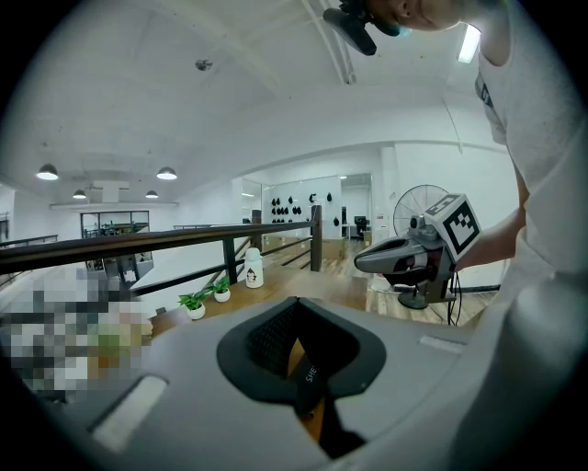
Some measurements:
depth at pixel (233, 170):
2.84 meters
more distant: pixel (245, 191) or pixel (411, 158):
pixel (245, 191)
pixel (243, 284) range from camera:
0.64 meters
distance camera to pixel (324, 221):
4.15 meters
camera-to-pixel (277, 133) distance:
2.29 meters
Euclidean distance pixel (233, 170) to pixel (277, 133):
1.28 meters
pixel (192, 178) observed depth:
3.54 meters
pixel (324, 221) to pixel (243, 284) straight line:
3.73 meters
